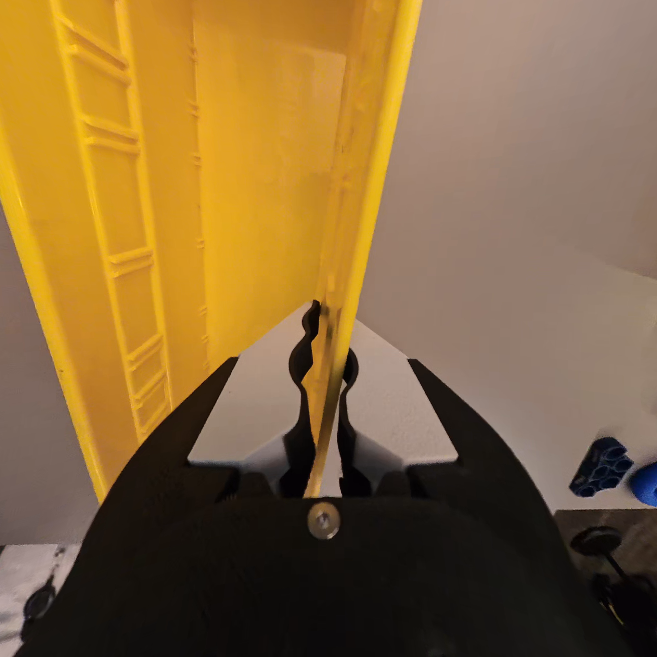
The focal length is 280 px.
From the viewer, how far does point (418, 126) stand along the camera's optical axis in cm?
15.6

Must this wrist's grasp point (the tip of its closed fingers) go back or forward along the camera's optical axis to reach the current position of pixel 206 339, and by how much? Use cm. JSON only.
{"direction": "forward", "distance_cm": 4.7}

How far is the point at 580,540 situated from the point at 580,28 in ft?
7.434

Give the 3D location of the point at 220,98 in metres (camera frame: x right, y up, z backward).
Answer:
(-0.057, 0.121, -0.145)

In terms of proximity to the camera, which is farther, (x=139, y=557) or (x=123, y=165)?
(x=123, y=165)

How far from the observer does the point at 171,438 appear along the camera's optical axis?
0.069 m

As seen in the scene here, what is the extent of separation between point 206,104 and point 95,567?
0.620ft

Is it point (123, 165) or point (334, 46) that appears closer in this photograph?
point (123, 165)

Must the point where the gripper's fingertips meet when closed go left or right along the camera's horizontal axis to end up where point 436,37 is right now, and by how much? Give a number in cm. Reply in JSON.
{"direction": "right", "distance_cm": 5.7}

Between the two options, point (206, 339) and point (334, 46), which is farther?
point (206, 339)

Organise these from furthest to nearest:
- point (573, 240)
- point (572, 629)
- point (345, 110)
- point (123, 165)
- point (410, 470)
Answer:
point (573, 240) → point (345, 110) → point (123, 165) → point (410, 470) → point (572, 629)

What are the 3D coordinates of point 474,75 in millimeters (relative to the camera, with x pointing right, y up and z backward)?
(78, 135, -147)

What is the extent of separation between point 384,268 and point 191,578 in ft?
0.586

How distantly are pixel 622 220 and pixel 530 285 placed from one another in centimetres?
6.3

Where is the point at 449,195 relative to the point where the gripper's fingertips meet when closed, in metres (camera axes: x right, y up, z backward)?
(0.077, 0.069, -0.018)

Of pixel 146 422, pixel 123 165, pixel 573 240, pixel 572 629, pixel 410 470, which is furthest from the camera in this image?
pixel 573 240

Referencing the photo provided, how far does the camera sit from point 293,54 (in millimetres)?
138

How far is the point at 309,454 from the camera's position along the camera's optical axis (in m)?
0.079

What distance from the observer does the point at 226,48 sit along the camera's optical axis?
0.137m

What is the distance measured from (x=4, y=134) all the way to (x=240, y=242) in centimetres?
10.6

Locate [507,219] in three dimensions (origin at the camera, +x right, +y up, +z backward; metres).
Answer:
(0.115, 0.070, -0.178)

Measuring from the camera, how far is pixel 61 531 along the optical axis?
317mm

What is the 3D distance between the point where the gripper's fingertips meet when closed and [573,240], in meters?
0.173

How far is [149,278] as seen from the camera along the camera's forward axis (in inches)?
5.34

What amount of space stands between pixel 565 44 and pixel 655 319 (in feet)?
0.652

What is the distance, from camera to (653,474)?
31.5cm

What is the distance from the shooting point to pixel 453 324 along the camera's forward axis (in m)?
0.209
